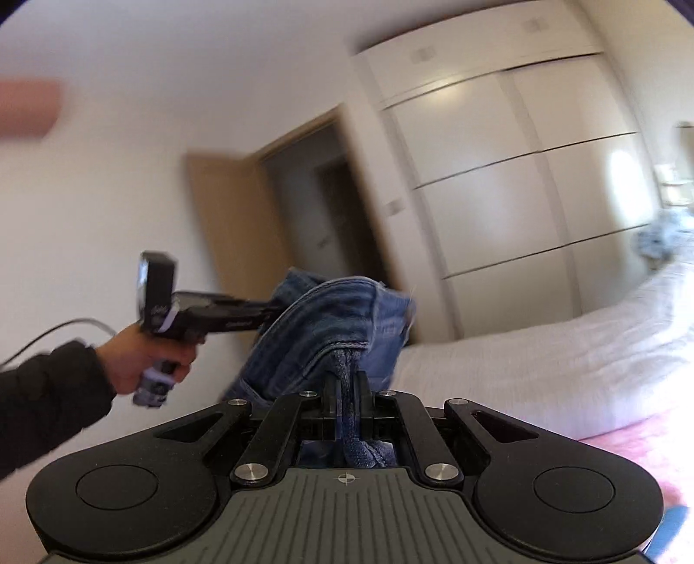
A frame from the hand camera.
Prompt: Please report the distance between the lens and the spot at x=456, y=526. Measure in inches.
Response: 1.6 inches, roughly.

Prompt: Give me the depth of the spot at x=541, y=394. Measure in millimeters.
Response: I'd say 651 millimeters.

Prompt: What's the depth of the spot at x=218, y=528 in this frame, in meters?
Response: The depth is 0.041 meters.

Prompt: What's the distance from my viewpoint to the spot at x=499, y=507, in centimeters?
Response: It's roughly 4.3 centimeters from the lens.

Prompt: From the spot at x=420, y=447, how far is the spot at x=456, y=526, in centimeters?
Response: Estimated: 2.4 centimeters.

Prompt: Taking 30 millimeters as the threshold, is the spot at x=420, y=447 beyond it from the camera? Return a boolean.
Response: True

